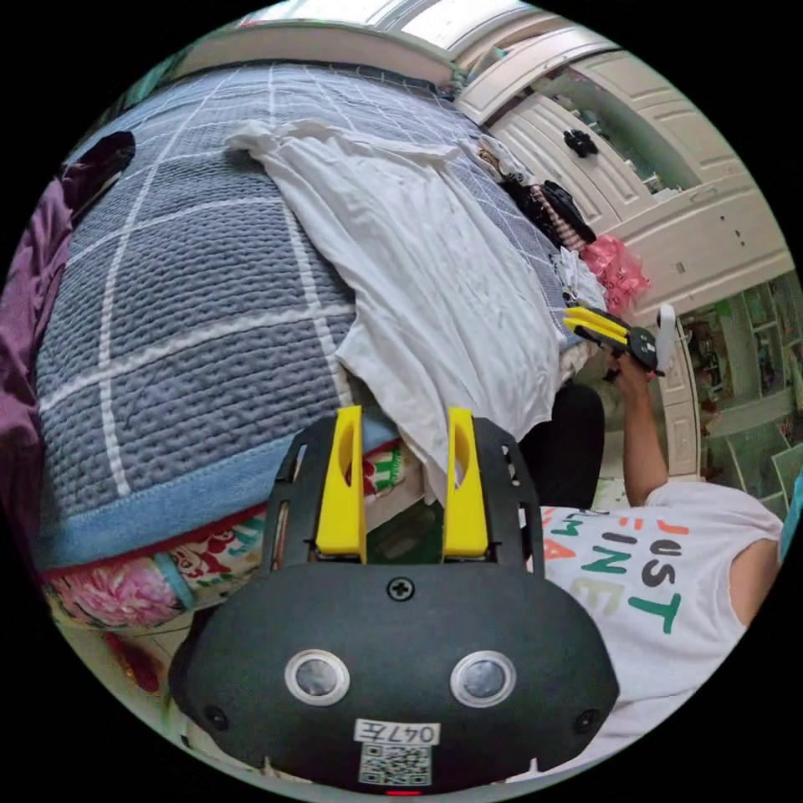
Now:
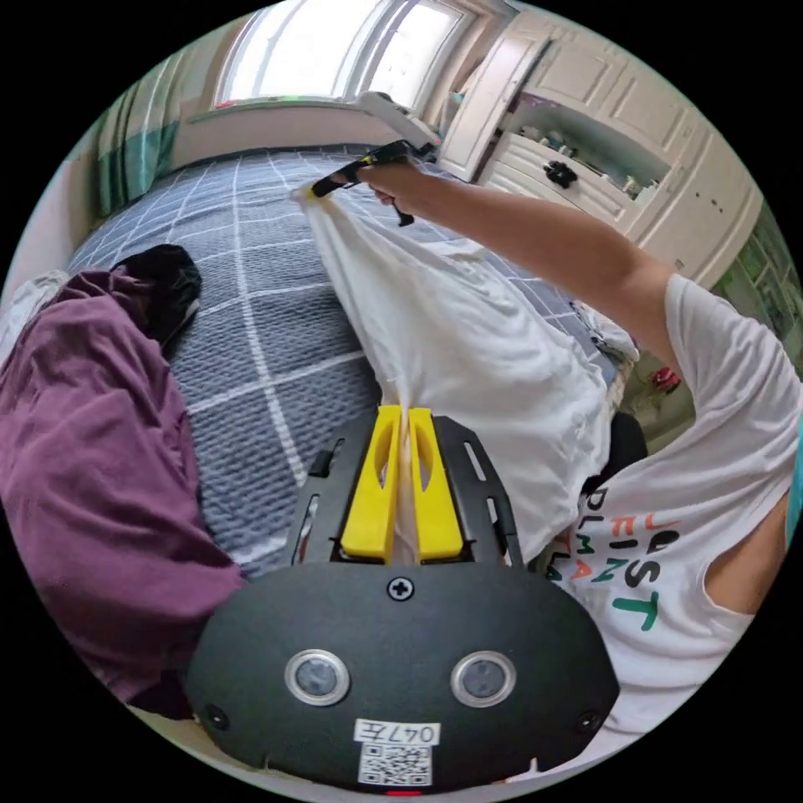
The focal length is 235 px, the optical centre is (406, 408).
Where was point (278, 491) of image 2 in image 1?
[87, 331]
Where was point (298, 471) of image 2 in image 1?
[109, 310]
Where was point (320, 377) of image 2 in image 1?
[176, 221]
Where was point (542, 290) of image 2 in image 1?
[519, 229]
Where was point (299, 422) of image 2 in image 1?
[133, 262]
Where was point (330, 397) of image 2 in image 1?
[173, 238]
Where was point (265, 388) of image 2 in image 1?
[125, 234]
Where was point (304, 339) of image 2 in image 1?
[185, 190]
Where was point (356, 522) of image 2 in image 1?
moved
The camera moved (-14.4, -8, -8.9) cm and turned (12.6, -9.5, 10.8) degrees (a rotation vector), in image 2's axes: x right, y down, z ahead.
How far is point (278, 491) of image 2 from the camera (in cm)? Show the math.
Match in image 1: (87, 331)
Lens distortion: too large to triangulate
Depth by eye ~ 21.6 cm
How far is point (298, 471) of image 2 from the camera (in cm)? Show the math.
Match in image 1: (109, 310)
Lens distortion: too large to triangulate
Depth by eye ~ 23.3 cm
